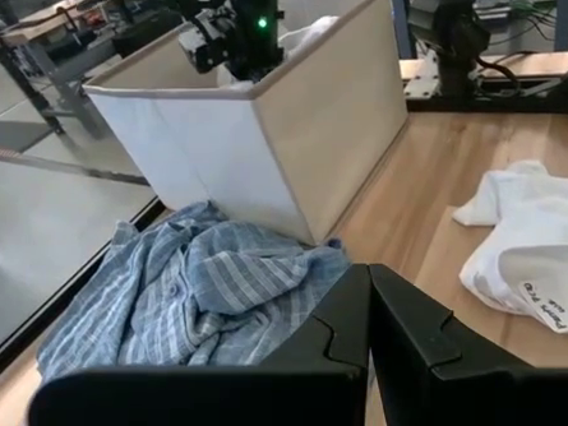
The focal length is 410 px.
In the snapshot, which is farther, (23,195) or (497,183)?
(23,195)

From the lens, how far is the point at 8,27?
3.25m

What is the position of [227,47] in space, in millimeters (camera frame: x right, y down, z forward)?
(-59, -179, 457)

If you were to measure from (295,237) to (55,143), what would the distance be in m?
3.58

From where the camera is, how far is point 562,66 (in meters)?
0.59

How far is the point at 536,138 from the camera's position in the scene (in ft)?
1.65

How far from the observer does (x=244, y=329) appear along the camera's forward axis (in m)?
0.37

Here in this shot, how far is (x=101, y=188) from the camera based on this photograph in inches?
106.03

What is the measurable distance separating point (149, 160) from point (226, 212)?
12.3cm

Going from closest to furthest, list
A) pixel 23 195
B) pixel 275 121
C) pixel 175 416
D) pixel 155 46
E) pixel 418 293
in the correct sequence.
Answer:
pixel 175 416 → pixel 418 293 → pixel 275 121 → pixel 155 46 → pixel 23 195

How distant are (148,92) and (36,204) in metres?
2.74

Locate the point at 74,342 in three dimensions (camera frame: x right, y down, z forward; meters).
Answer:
(-0.212, 0.133, 0.449)

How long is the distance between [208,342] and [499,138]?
0.45m

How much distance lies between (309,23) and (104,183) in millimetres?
2427

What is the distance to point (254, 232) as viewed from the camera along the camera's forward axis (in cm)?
46.6

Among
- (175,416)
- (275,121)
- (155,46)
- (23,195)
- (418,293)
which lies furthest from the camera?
(23,195)

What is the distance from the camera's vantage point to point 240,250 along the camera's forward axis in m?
0.43

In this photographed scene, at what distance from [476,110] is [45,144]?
372.7cm

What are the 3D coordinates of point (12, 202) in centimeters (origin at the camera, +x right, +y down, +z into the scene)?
(-177.2, -7.1, 293.6)

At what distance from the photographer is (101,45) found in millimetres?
3508

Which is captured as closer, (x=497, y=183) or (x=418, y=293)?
(x=418, y=293)

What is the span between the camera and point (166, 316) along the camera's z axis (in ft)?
1.32

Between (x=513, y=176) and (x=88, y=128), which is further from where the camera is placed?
(x=88, y=128)
